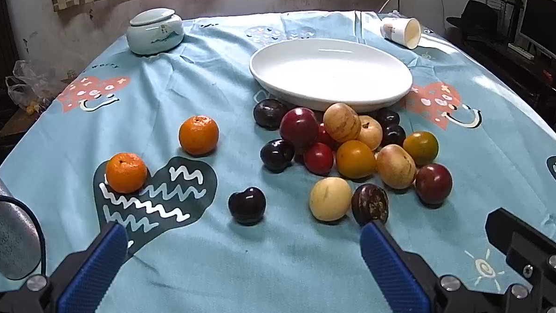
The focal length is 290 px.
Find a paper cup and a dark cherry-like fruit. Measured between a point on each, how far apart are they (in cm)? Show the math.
Paper cup: pixel (402, 31), depth ≈ 52.5 cm
Dark cherry-like fruit: pixel (247, 205), depth ≈ 23.9 cm
Offset across the image ≈ 45.3 cm
Depth offset = 52.5 - 23.9 = 28.6 cm
Straight-line distance = √(offset across the image² + depth offset²) = √(45.3² + 28.6²) = 53.6 cm
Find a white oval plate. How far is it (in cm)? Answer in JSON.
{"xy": [309, 73], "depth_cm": 45.5}
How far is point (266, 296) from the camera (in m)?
0.187
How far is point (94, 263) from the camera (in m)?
0.081
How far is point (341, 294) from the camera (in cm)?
18.0
